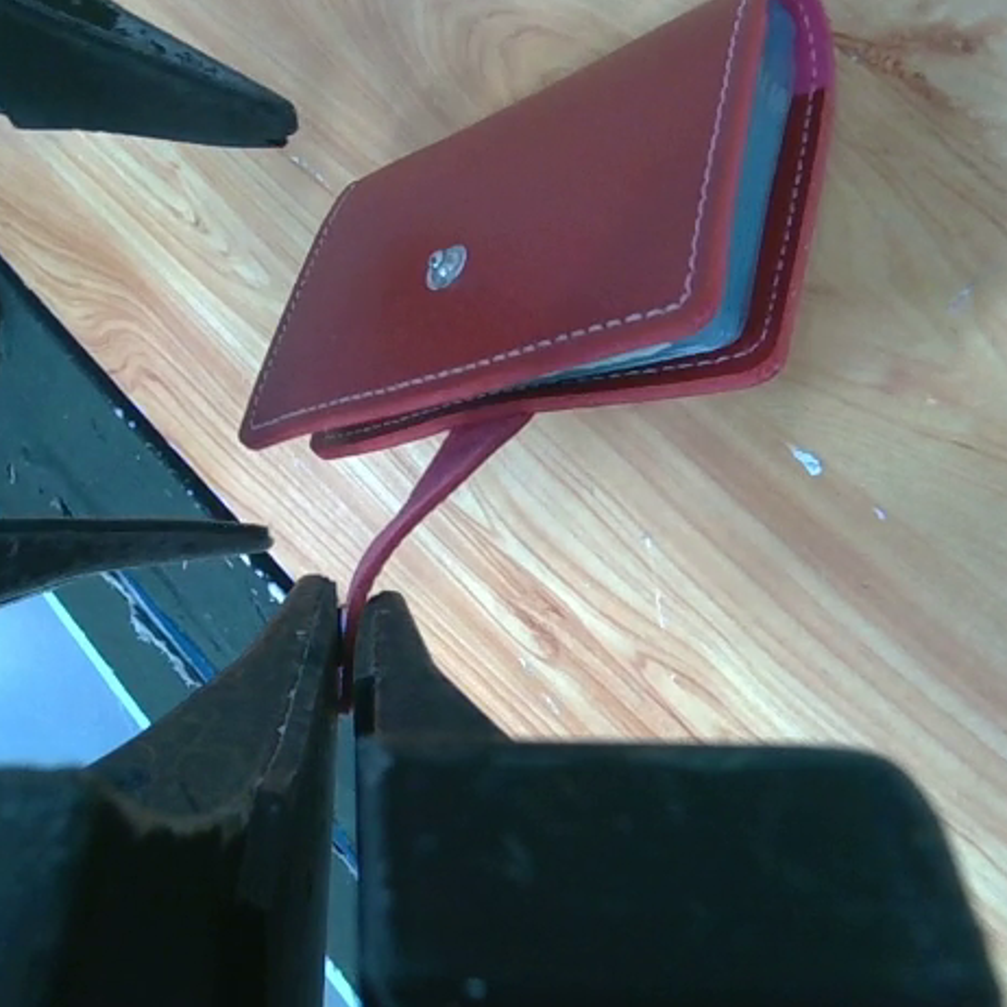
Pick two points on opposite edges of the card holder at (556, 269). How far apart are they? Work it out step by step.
True size ≈ 10.3 cm
Edge pixels: (278, 442), (827, 128)
Size in pixels = sqrt((827 - 278)^2 + (442 - 128)^2) = 632 px
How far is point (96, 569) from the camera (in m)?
0.151
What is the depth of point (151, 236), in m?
0.300
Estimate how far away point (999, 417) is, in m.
0.153
